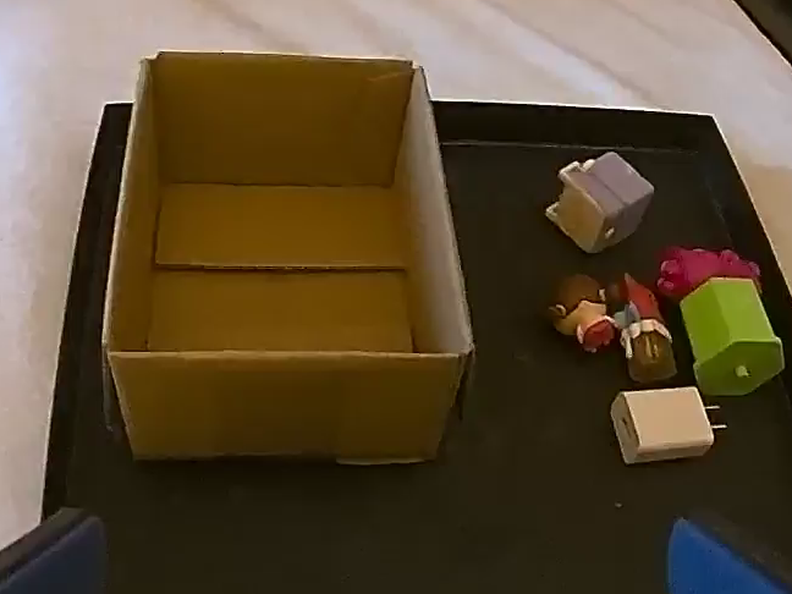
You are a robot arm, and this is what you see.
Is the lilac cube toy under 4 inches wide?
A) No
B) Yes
B

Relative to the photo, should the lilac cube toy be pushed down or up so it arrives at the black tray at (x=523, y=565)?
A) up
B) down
B

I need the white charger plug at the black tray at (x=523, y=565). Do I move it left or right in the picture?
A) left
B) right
A

